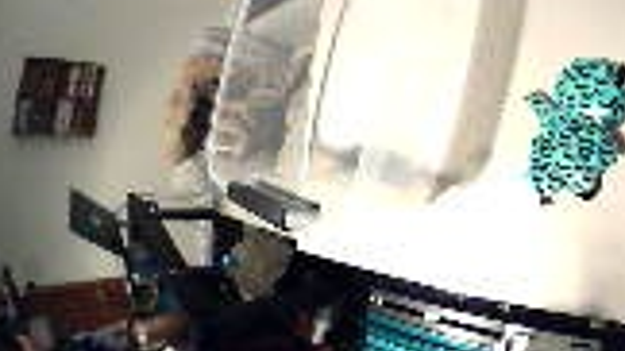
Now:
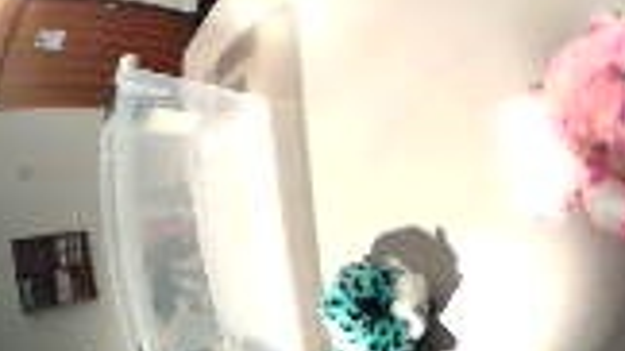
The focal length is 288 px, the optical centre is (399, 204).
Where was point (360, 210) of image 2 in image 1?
[572, 43]
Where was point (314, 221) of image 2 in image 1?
[518, 42]
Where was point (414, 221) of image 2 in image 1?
[617, 61]
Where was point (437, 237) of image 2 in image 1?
out of view
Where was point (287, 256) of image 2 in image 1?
[469, 65]
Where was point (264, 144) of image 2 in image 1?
out of view
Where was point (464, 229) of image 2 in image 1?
out of view
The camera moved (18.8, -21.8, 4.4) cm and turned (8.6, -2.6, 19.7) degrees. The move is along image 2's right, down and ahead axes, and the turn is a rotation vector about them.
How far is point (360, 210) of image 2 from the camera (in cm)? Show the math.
In image 1: (572, 43)
Lens distortion: too large to triangulate
Depth by eye ~ 26.6 cm
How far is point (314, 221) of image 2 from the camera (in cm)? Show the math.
In image 1: (518, 42)
Lens distortion: too large to triangulate
Depth by eye ~ 30.4 cm
